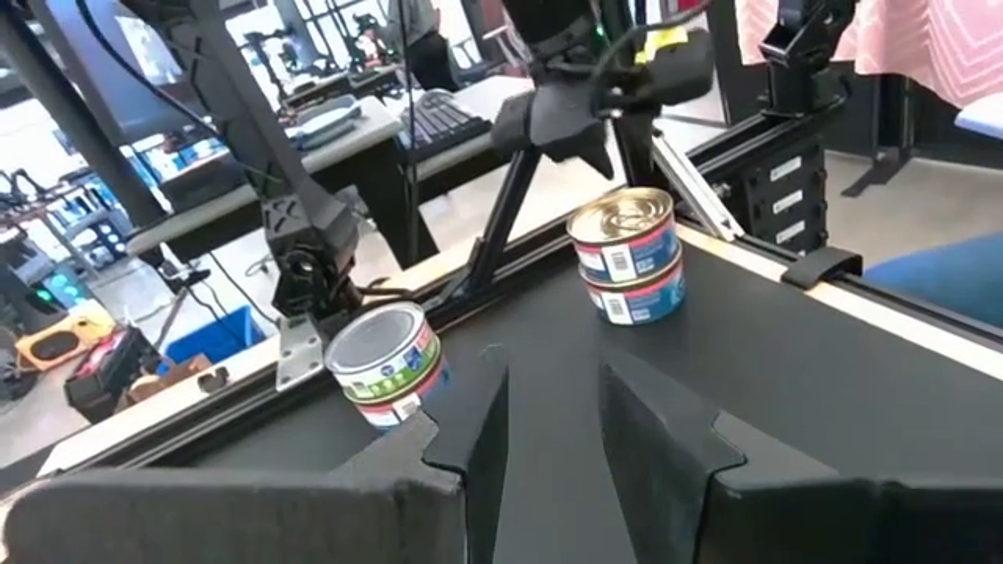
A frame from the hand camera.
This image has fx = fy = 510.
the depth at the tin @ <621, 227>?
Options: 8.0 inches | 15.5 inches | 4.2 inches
15.5 inches

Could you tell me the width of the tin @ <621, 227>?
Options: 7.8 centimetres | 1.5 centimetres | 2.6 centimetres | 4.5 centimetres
7.8 centimetres

